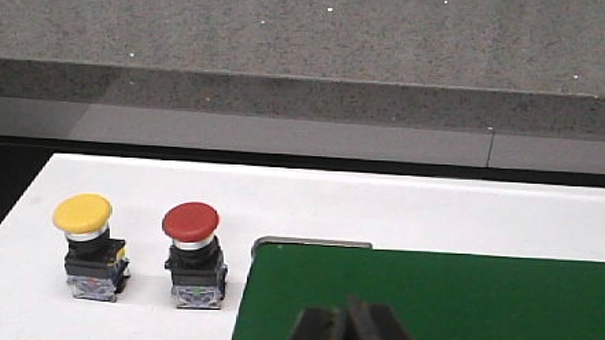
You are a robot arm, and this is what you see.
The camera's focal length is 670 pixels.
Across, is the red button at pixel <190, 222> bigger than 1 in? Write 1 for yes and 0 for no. 1
